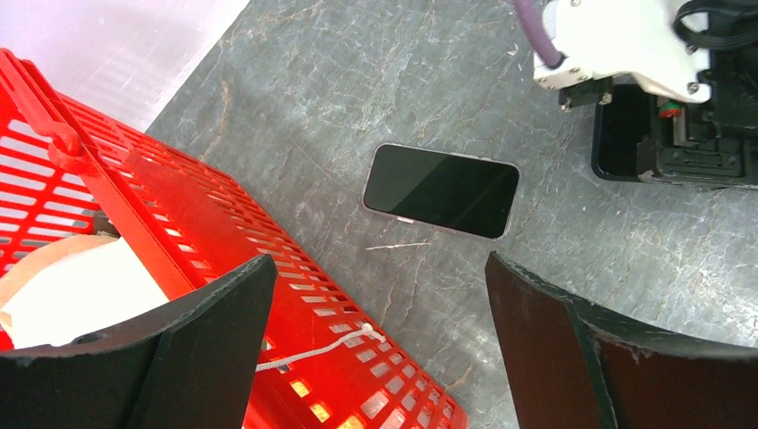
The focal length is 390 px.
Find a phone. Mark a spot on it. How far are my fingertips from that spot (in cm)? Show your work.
Where the fingertips would meet: pixel (380, 263), depth ≈ 14.9 cm
Phone: pixel (449, 191), depth ≈ 36.9 cm
Forward = object depth − fingertip depth = 36.9 − 14.9 = 22.0 cm
Right of the fingertips ≈ 6.3 cm
Down from the fingertips ≈ -4.1 cm
Straight-line distance = √(forward² + right² + down²) = √(22.0² + 6.3² + (-4.1)²) = 23.2 cm
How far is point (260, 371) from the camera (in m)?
0.159
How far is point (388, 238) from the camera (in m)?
0.394
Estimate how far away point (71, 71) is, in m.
0.461
